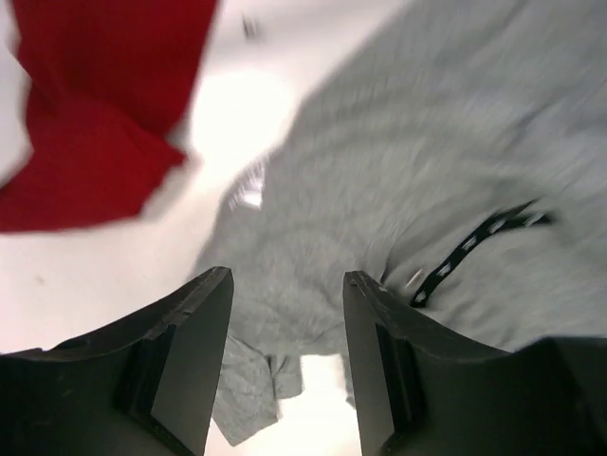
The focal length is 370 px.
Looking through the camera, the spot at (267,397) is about 14 inches away.
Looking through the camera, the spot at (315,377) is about 14 inches away.
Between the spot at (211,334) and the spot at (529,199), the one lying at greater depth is the spot at (529,199).
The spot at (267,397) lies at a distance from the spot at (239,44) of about 12 inches.
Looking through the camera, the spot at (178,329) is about 4 inches away.
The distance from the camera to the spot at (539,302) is 13 inches.
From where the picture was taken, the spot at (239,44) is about 12 inches away.
